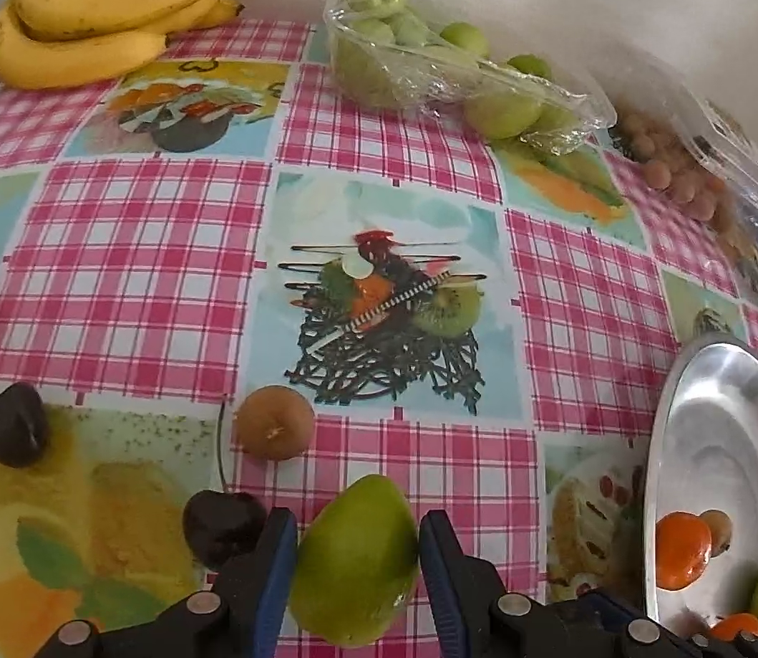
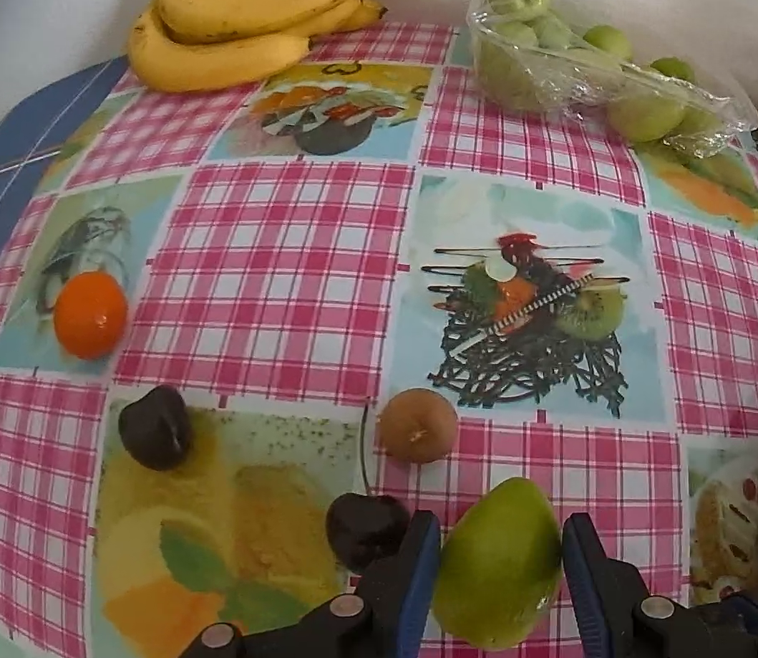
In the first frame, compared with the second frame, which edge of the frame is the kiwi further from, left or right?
right
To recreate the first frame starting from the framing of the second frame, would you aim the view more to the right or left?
right
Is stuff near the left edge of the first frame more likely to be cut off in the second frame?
no
